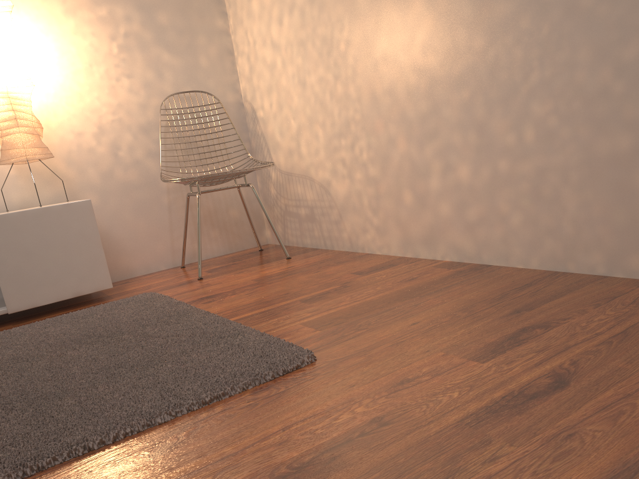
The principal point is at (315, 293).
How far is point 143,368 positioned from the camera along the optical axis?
1407 mm

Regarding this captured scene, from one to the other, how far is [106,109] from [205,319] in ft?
5.09

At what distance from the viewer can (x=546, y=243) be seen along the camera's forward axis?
176cm

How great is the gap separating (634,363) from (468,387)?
0.32m

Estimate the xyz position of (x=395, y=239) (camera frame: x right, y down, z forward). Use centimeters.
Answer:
(35, -23, 236)

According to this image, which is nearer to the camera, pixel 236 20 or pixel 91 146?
pixel 91 146

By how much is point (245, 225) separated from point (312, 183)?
633mm

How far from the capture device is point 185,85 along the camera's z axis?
2949 mm

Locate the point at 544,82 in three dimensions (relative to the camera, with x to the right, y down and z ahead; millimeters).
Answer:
(677, -623, 1627)

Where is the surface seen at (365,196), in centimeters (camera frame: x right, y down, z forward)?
(22, -43, 246)

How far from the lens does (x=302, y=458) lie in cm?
91

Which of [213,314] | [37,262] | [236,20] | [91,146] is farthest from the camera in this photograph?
[236,20]

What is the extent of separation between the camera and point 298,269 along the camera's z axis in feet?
7.97

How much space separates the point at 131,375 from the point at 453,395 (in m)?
0.79

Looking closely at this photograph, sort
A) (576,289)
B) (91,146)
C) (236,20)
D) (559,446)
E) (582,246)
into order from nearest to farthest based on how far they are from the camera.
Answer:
1. (559,446)
2. (576,289)
3. (582,246)
4. (91,146)
5. (236,20)

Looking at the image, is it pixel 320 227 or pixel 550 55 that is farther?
pixel 320 227

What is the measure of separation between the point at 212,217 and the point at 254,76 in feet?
2.62

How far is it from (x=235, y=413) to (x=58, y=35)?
2.32 metres

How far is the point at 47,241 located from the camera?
7.41 ft

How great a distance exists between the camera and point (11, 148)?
91.2 inches

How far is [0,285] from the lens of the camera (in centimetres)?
219

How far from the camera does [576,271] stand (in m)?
1.70

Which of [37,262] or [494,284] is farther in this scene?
[37,262]
